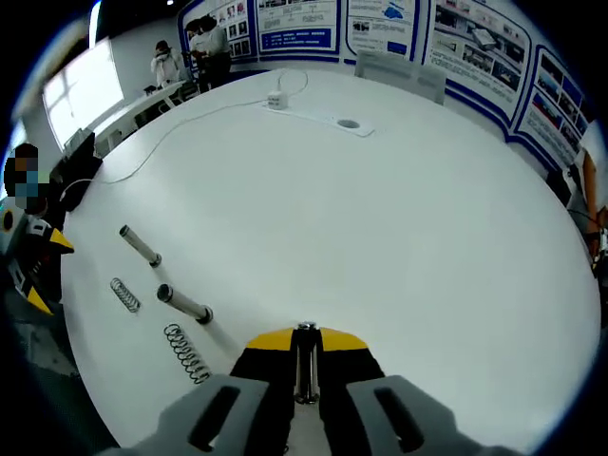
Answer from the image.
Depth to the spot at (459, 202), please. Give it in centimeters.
around 21.7 centimetres
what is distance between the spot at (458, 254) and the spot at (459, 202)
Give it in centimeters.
around 9.1 centimetres
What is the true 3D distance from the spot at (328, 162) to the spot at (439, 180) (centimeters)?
around 16.8 centimetres
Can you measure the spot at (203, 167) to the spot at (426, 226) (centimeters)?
around 30.4 centimetres
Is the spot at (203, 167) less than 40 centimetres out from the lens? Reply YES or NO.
YES
